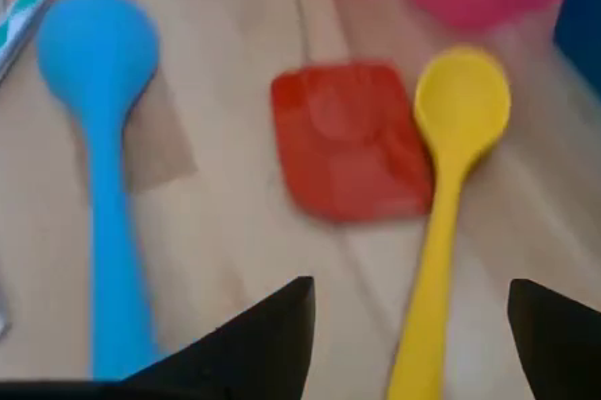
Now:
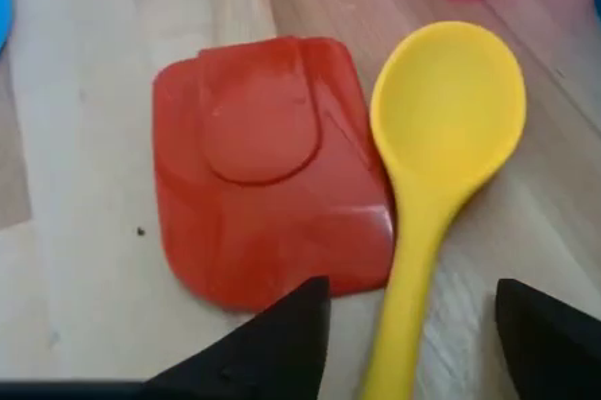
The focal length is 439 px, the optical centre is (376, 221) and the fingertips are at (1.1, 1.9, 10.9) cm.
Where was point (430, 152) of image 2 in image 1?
[453, 131]
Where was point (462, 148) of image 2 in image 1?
[473, 130]
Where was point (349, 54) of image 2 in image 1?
[398, 71]
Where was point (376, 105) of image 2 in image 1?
[420, 102]
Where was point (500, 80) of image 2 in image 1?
[493, 87]
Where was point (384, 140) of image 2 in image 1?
[425, 120]
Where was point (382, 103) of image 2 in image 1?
[423, 101]
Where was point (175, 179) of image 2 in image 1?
[294, 144]
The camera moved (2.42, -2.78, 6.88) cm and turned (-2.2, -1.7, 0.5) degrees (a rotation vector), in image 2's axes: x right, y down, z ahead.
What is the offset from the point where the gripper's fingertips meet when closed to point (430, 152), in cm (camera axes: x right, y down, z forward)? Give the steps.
Match in image 1: (453, 131)
Lens distortion: small
Without the rotation = (453, 131) rotated by (2.2, 1.7, -0.5) degrees = (466, 112)
Shift in y = 112 - 152 = -40 px
Pixels from centre = 112 - 221 = -109 px
Depth = (focal length × move down - pixels from centre × move ahead) / shift = (439 × (-2.78) - (-109) × 6.88) / (-40) = (-1220.42 - (-749.92)) / (-40) = -470.5 / (-40) = 11.8 cm
Right of the camera = (x - centre x) × depth / focal length = (430 - 376) × 11.8 / 439 = 1.5 cm
Down from the camera = (y - centre y) × depth / focal length = (152 - 221) × 11.8 / 439 = -1.9 cm
From the fingertips = (right, down, depth) - fingertips = (1.5, -1.9, 11.8) - (1.1, 1.9, 10.9) = (0.4, -3.8, 0.9) cm
Would the fingertips close on that exact spot? no
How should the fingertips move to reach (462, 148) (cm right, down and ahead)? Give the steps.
Match in image 1: (473, 130)
Lens distortion: small
Without the rotation = (473, 130) rotated by (2.2, 1.7, -0.5) degrees = (487, 111)
Shift in y = 111 - 148 = -37 px
Pixels from centre = 111 - 221 = -110 px
Depth = (focal length × move down - pixels from centre × move ahead) / shift = (439 × (-2.78) - (-110) × 6.88) / (-37) = (-1220.42 - (-756.8)) / (-37) = -463.62 / (-37) = 12.5 cm
Right of the camera = (x - centre x) × depth / focal length = (462 - 376) × 12.5 / 439 = 2.4 cm
Down from the camera = (y - centre y) × depth / focal length = (148 - 221) × 12.5 / 439 = -2.1 cm
From the fingertips = (right, down, depth) - fingertips = (2.4, -2.1, 12.5) - (1.1, 1.9, 10.9) = (1.3, -4.0, 1.6) cm
Would the fingertips close on that exact spot? no
